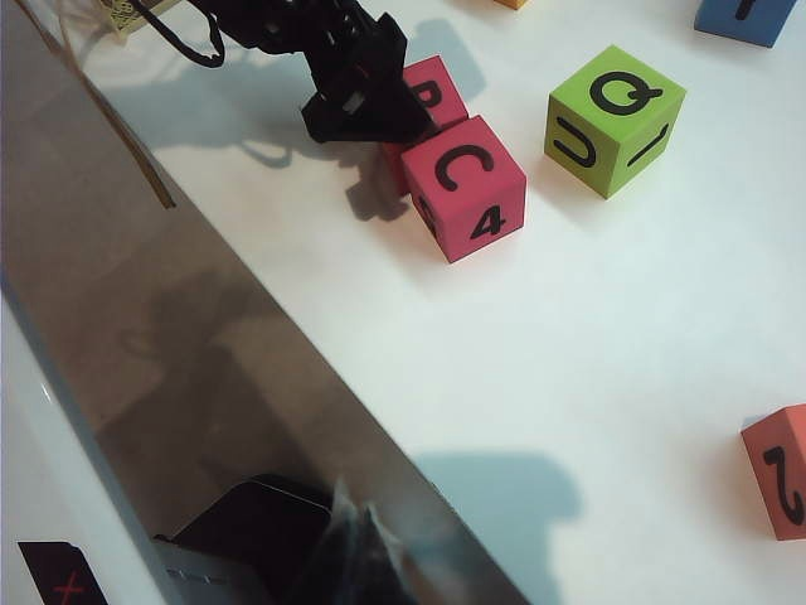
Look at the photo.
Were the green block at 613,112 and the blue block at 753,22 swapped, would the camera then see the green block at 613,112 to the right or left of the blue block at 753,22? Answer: Right
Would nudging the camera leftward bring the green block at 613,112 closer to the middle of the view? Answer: No
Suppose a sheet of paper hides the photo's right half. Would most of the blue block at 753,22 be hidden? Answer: Yes
